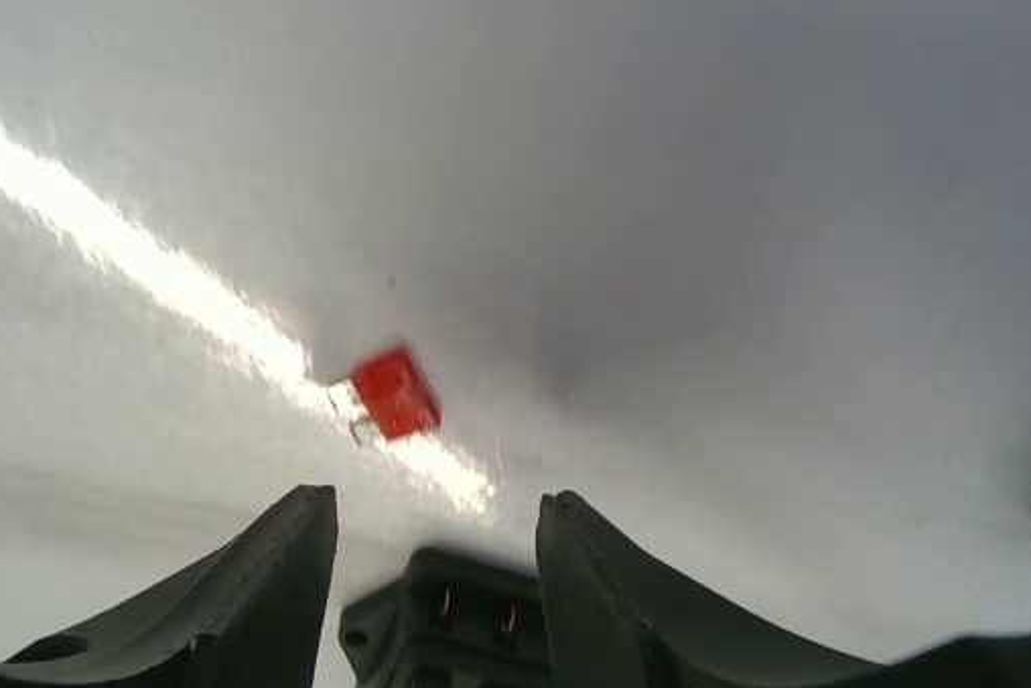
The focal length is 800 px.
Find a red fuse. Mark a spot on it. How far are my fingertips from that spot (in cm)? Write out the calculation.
Where the fingertips would meet: at (419, 505), depth ≈ 14.9 cm
Red fuse: at (384, 402), depth ≈ 16.5 cm
Ahead = object depth − fingertip depth = 16.5 − 14.9 = 1.6 cm
Right of the fingertips ≈ -0.8 cm
Down from the fingertips ≈ -1.9 cm
Total distance = √(ahead² + right² + down²) = √(1.6² + (-0.8)² + (-1.9)²) = 2.6 cm
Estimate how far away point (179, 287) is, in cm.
15.7
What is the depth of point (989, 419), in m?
0.170
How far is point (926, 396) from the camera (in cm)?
16.7
